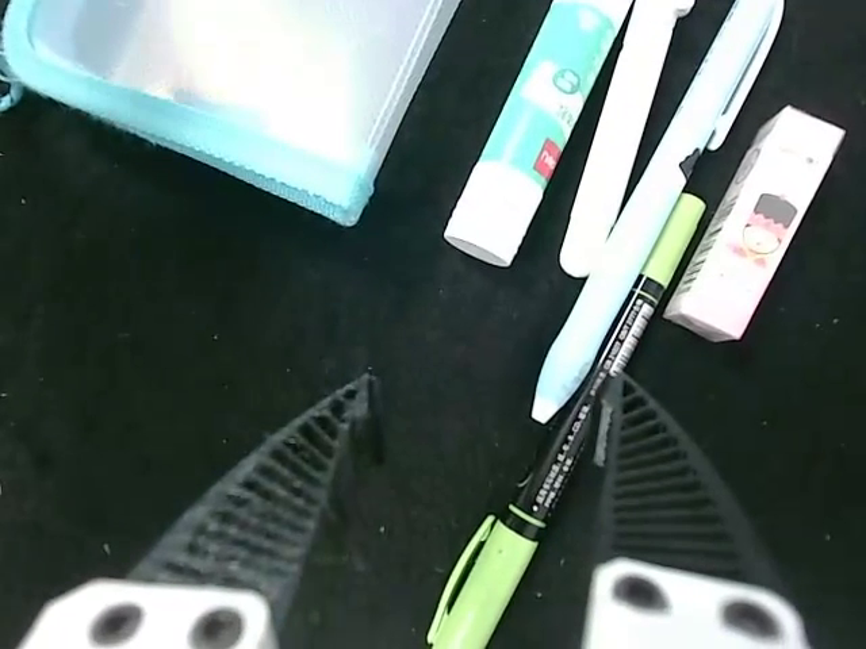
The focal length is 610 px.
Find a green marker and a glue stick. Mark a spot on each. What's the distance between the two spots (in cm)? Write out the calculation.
Green marker: pixel (623, 326), depth ≈ 16.2 cm
Glue stick: pixel (541, 118), depth ≈ 16.0 cm
Offset in the image plane ≈ 5.9 cm
Depth offset = 16.2 − 16.0 = 0.2 cm
Straight-line distance = √(offset in the image plane² + depth offset²) = √(5.9² + 0.2²) = 5.9 cm
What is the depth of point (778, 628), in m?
0.07
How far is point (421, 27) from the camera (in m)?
0.18
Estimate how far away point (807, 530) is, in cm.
15.9
